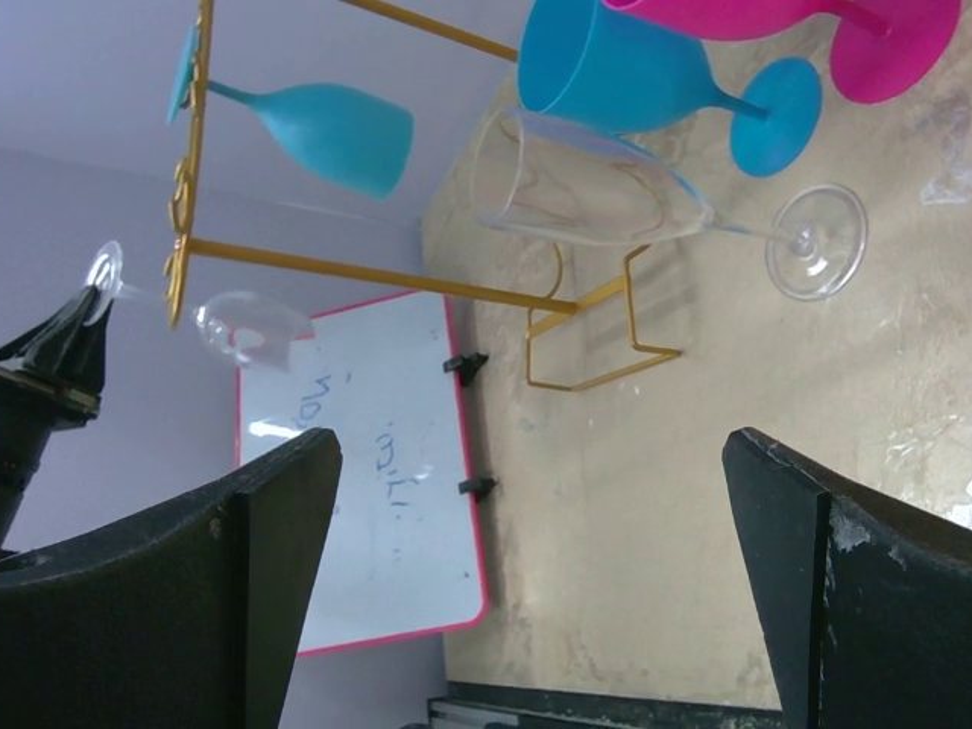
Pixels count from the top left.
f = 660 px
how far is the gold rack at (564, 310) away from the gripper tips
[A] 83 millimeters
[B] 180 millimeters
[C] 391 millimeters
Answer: [C]
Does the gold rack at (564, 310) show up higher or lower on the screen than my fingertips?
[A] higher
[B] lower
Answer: [A]
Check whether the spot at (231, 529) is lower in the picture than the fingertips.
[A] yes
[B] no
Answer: [A]
